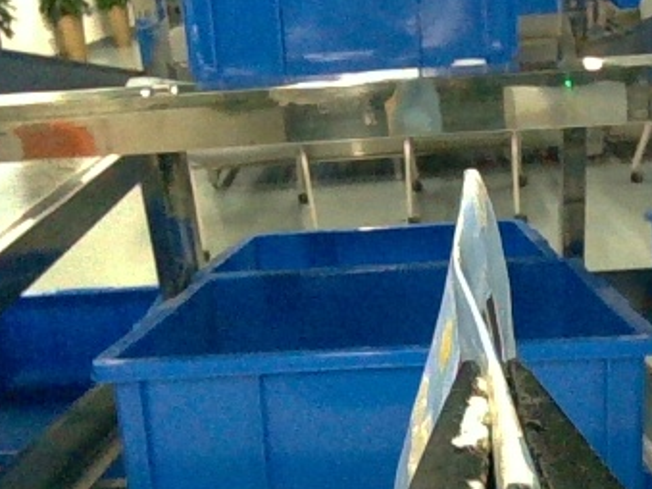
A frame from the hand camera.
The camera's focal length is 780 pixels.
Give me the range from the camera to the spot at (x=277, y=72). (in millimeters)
Roughly 782 millimeters.
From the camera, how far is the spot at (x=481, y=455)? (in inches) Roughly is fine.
Around 3 inches.
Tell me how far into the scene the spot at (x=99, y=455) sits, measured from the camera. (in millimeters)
About 936 millimeters.
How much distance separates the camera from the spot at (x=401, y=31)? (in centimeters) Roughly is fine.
Approximately 76 centimeters.
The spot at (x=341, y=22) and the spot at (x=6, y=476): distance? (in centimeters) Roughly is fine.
Approximately 56 centimeters.
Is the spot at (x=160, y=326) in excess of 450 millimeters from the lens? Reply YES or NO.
YES
